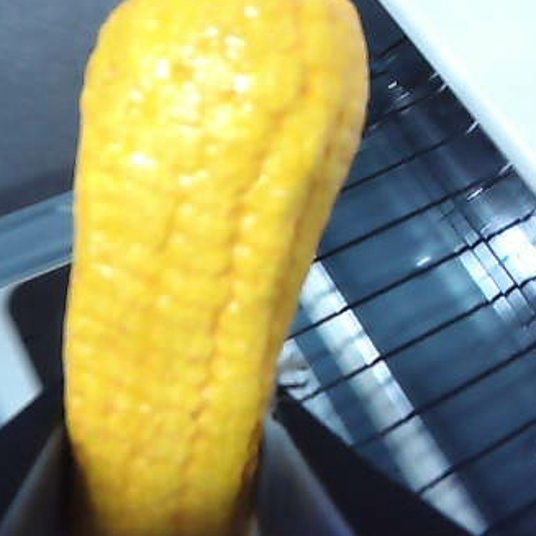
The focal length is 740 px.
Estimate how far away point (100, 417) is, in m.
0.10
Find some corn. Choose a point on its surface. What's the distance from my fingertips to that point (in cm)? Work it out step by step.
Where the fingertips would meet: pixel (164, 395), depth: about 13.4 cm
Corn: pixel (202, 240), depth: about 9.1 cm
Forward = object depth - fingertip depth = 9.1 - 13.4 = -4.3 cm
Right of the fingertips: about 0.5 cm
Down from the fingertips: about -2.8 cm
Straight-line distance = sqrt(forward^2 + right^2 + down^2) = sqrt((-4.3)^2 + 0.5^2 + (-2.8)^2) = 5.2 cm
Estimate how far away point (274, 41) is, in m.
0.09
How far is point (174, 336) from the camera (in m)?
0.10
